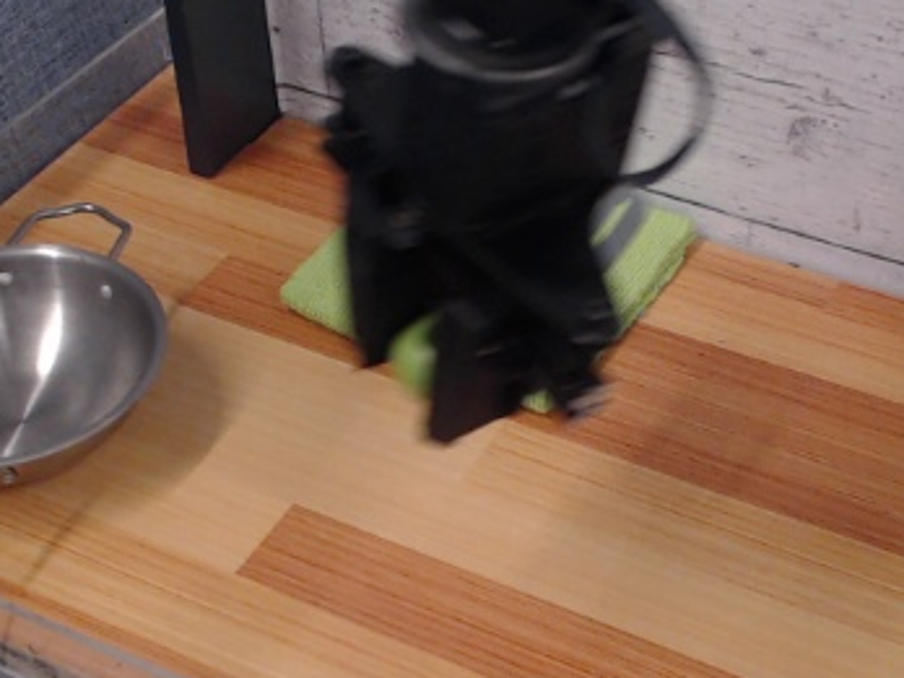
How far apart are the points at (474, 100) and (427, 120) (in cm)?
2.0
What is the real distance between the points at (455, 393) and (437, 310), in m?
0.046
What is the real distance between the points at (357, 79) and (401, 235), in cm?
3.7
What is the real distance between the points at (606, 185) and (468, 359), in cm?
5.0
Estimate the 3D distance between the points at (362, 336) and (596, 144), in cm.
8.3
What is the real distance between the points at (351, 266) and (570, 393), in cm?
7.1
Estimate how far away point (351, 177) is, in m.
0.364
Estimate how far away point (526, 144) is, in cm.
32.9
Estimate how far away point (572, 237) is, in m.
0.341
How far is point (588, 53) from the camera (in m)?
0.316
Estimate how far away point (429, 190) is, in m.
0.343
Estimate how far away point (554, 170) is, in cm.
34.2
